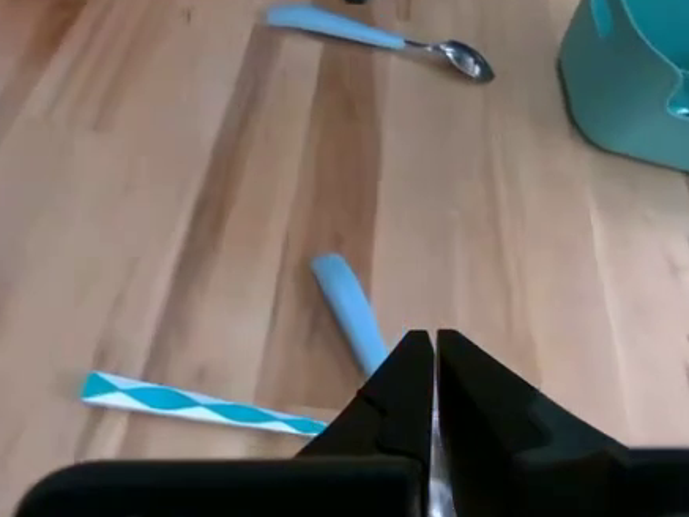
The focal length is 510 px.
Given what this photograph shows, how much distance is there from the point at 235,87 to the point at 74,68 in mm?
80

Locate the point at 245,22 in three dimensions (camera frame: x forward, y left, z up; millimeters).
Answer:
(322, 61, 145)

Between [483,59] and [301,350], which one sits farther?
[483,59]

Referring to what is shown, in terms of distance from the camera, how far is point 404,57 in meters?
0.34

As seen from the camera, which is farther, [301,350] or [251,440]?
[301,350]

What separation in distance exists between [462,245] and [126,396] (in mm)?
174

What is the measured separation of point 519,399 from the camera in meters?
0.07

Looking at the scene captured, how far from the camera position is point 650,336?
268 millimetres

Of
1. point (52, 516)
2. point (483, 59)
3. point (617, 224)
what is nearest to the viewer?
point (52, 516)

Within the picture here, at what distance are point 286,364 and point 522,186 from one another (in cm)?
18.2

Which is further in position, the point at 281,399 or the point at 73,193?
the point at 73,193

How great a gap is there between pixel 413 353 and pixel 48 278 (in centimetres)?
18.4

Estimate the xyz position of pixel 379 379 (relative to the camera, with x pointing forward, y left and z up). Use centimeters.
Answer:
(7.9, -0.6, -1.9)

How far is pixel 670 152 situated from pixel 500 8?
6.92 inches

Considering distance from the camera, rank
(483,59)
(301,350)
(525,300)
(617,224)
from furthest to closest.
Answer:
(483,59)
(617,224)
(525,300)
(301,350)

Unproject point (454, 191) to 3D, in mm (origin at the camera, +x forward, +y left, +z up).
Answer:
(290, -64, 38)

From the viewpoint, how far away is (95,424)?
7.58 inches

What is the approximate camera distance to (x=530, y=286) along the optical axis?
0.27 metres

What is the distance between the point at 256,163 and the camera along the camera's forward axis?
0.884 feet

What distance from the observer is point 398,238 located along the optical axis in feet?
0.87

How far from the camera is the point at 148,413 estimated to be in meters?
0.20

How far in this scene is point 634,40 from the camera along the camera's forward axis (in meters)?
0.28

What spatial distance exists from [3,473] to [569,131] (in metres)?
0.35
